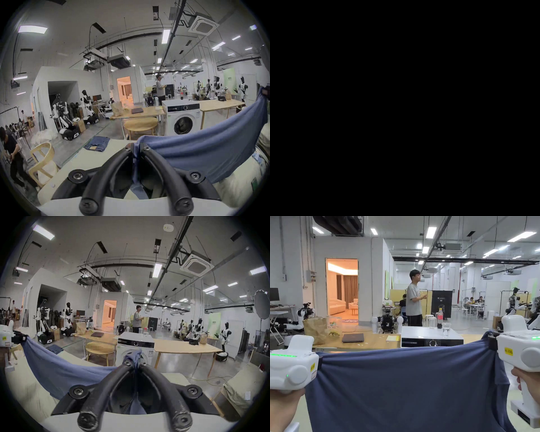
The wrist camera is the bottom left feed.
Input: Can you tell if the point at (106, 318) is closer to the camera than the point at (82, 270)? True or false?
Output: False
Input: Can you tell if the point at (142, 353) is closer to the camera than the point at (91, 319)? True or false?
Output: True
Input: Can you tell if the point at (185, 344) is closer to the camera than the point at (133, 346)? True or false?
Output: False
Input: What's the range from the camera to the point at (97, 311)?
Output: By my estimate, the point at (97, 311) is 5.87 m from the camera.
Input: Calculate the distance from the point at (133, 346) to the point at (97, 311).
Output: The point at (133, 346) and the point at (97, 311) are 5.70 m apart.
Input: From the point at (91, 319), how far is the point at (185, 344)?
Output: The vector from the point at (91, 319) to the point at (185, 344) has a length of 3.83 m.
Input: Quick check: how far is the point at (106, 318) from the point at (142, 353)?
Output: In the real scene, the point at (106, 318) and the point at (142, 353) are separated by 5.78 m, point to point.
